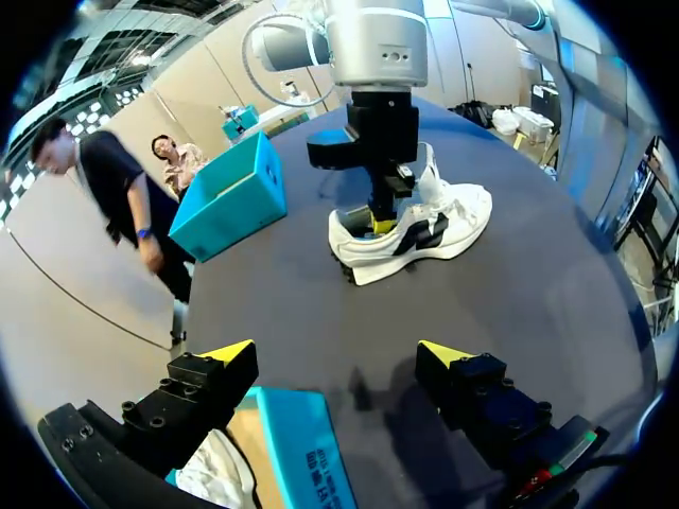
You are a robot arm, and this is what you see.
Question: Is the surface at (333, 207) set back farther from the camera than the surface at (412, 199)?
Answer: Yes.

Question: What's the camera depth reading for the surface at (237, 116)?
Answer: Approximately 1.455 m.

Question: Work out whether the surface at (500, 321) or the surface at (463, 273) is the more distant one.
Answer: The surface at (463, 273).

Question: Quick check: how far is the surface at (295, 431) from the surface at (463, 273)?
Answer: Approximately 0.316 m.

Question: Distance of the surface at (327, 436) from the lens?
Answer: Approximately 0.228 m.

